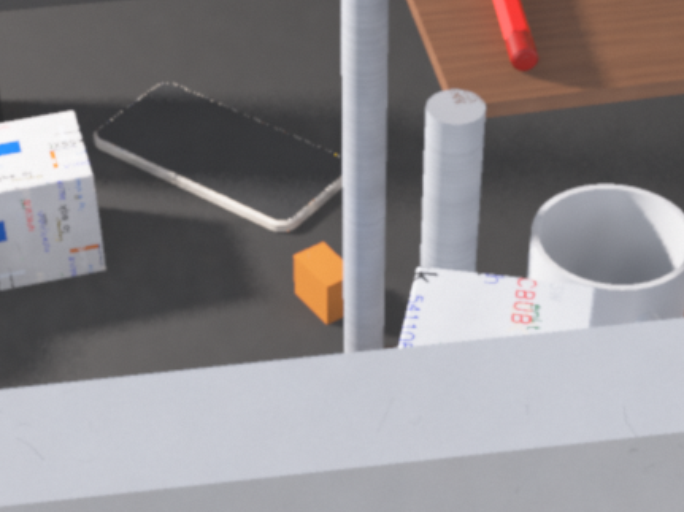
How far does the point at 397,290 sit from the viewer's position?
99.6cm

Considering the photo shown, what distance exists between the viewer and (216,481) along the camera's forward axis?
0.678 feet

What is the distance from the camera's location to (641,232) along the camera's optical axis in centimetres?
88.9

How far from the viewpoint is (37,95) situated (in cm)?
114.7

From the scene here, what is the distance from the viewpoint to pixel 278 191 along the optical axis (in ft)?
3.459

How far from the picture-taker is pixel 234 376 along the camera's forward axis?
0.220 m

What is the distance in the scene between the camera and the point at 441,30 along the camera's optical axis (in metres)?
0.672

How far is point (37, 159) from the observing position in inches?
38.40

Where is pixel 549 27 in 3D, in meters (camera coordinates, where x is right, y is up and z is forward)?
(0.081, 0.089, 0.673)

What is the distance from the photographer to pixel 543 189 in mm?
1066

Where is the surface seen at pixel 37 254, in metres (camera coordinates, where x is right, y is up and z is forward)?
(-0.177, 0.001, 0.989)
